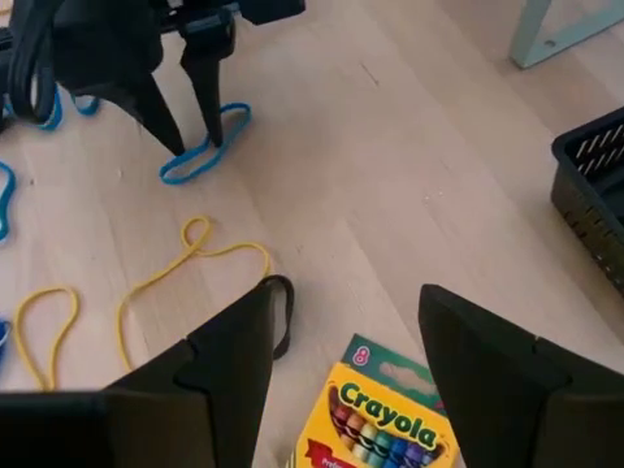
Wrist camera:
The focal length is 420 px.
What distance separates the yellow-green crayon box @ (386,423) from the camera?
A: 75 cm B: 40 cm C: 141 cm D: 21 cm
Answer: D: 21 cm
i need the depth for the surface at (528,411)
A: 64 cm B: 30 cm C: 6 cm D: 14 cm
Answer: C: 6 cm
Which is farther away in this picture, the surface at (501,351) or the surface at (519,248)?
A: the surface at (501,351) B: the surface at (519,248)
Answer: B: the surface at (519,248)
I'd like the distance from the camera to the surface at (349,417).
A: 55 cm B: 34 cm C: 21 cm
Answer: C: 21 cm
